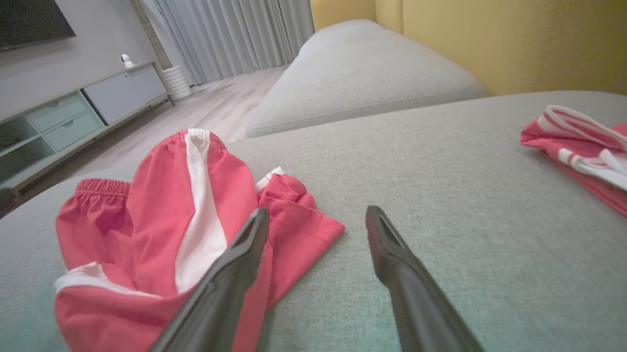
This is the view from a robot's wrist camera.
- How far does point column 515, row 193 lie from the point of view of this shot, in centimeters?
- 17.3 centimeters
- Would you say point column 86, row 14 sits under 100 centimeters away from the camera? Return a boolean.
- false
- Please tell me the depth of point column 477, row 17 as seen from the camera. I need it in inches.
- 21.0 inches
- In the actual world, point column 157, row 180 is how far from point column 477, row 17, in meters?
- 0.726 meters
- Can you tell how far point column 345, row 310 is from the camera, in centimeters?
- 13.7 centimeters
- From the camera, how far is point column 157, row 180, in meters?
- 0.189 meters
